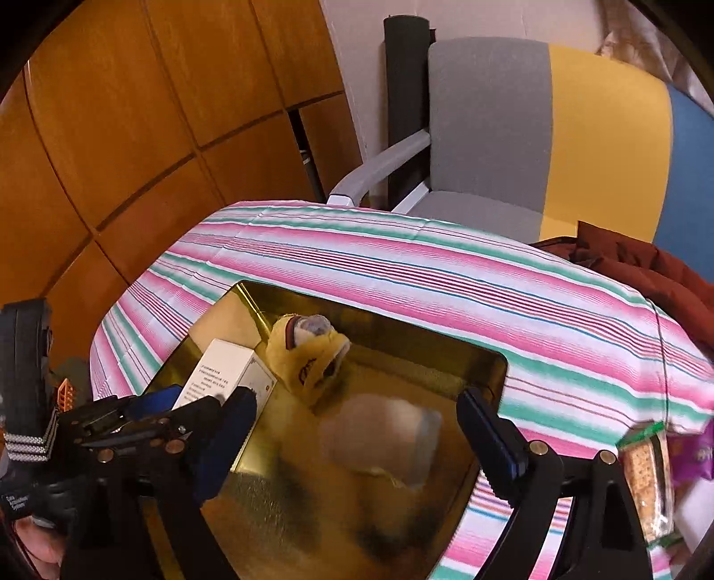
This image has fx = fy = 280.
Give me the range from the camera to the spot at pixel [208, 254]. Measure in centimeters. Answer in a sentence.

The spot at pixel [208, 254] has a depth from the camera of 46.0 centimeters.

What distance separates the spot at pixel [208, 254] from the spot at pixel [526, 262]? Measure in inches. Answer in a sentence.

The straight-line distance between the spot at pixel [208, 254] and the spot at pixel [526, 262] is 20.3 inches.

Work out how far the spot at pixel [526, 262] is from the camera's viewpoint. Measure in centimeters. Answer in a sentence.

The z-distance from the camera to the spot at pixel [526, 262] is 27.1 centimeters.

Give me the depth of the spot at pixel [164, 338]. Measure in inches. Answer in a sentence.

The spot at pixel [164, 338] lies at roughly 13.2 inches from the camera.

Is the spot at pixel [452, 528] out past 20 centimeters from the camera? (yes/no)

No.

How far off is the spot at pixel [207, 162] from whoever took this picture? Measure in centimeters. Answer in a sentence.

The estimated depth of the spot at pixel [207, 162] from the camera is 65.4 centimeters.

